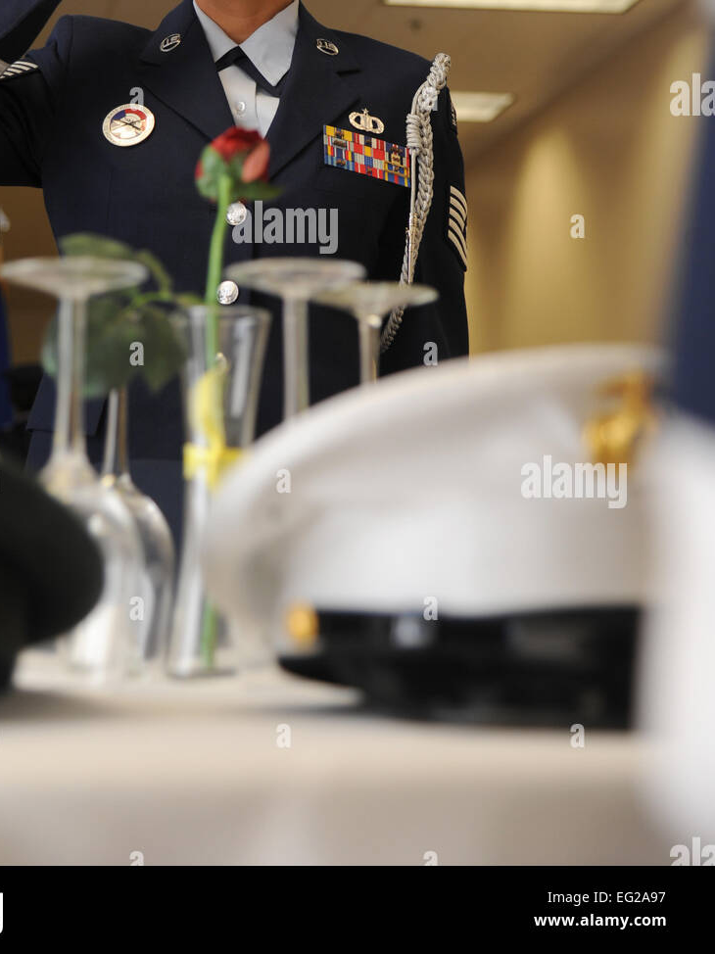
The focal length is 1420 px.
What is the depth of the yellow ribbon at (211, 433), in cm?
66.4
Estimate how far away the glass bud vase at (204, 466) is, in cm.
66.4
